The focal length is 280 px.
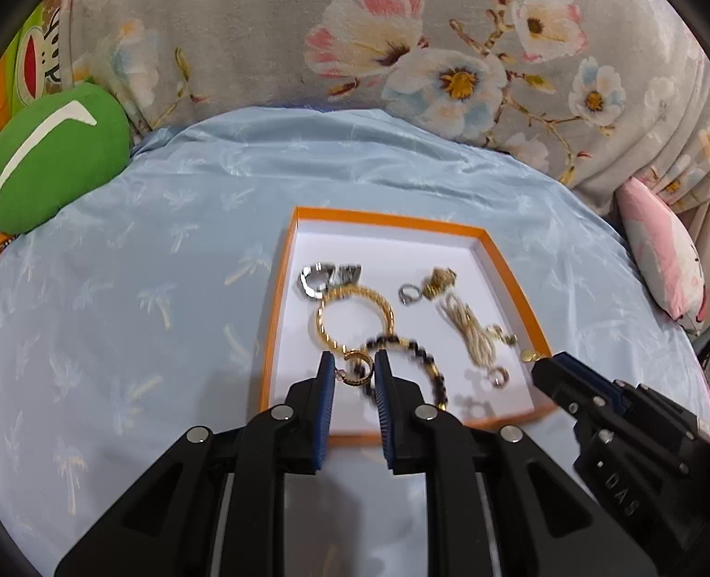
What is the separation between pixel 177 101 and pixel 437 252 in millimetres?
518

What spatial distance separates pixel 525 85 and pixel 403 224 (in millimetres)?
403

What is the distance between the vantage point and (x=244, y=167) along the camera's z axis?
0.357 m

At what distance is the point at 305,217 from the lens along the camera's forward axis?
0.269m

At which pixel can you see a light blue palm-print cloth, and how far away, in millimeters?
(124,308), 182 millimeters

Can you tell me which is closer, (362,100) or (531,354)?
(531,354)

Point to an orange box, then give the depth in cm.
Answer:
(276,318), 18.1 cm

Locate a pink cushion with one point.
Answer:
(661,258)

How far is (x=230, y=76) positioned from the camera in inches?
13.44

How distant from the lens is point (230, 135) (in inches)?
14.70

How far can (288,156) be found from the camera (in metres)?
0.370

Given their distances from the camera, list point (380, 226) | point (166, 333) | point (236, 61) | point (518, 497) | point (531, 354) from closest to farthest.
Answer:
1. point (518, 497)
2. point (166, 333)
3. point (531, 354)
4. point (380, 226)
5. point (236, 61)

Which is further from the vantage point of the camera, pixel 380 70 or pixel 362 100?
pixel 362 100

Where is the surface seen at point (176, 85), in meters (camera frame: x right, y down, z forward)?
(-0.318, -0.361, 0.327)

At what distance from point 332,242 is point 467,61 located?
388 millimetres

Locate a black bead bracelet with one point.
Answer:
(423, 359)

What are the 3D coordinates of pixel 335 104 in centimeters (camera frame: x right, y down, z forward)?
(-3.3, -31.8, 41.3)

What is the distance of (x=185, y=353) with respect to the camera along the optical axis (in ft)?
0.563

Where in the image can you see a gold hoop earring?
(356,372)

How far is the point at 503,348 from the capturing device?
21.7cm

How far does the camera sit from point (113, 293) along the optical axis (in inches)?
7.42

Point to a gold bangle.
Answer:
(354, 315)

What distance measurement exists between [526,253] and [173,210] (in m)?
0.446
